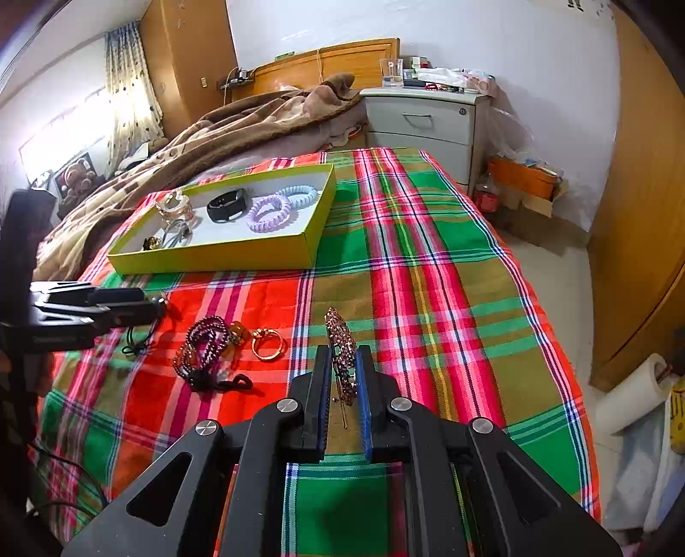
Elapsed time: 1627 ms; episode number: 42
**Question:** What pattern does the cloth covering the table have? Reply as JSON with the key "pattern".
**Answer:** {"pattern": "plaid"}

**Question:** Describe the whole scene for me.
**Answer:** A gripper reaches over a table covered with a colourful cloth, holding a sparkly, elongated item between its jaws. An open box of accessories and a few loose pieces of jewellery are on the table, and another robot arm or gripper is at the left. Behind it are a bed with a brown blanket, a grey drawer cabinet, wooden furniture and a curtained window.

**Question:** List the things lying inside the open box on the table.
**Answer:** The box holds a black wristband, a lilac coil hair tie, a light blue coil hair tie and some shiny metallic accessories.

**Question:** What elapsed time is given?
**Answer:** 1627 ms

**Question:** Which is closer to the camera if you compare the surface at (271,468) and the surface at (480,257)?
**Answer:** It looks like the surface at (271,468) is nearer.

